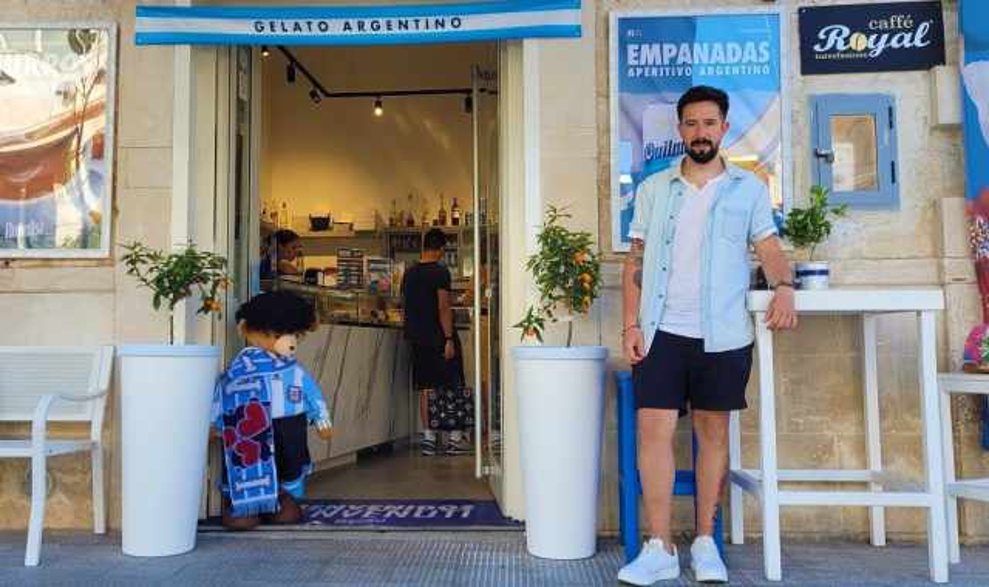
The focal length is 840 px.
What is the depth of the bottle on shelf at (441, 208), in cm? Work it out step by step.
Edges: (443, 195), (441, 226)
True span ≈ 34.0 cm
Apparent span = √((443 − 441)² + (226 − 195)²) = 31 px
Depth = focal length × true span ÷ apparent span = 840 × 34.0 ÷ 31 = 921.3 cm
